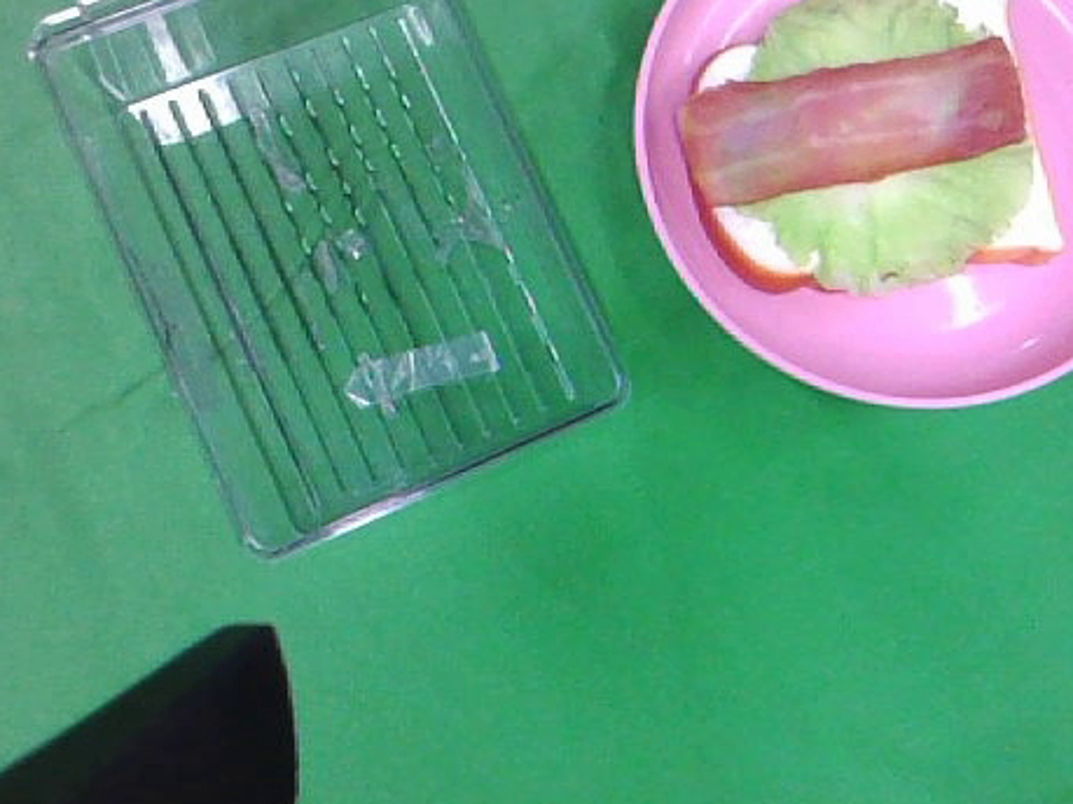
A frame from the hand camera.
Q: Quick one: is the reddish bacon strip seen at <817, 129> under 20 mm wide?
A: no
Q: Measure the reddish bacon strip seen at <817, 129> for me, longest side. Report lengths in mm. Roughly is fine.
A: 127
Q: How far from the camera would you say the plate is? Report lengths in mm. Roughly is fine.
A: 446
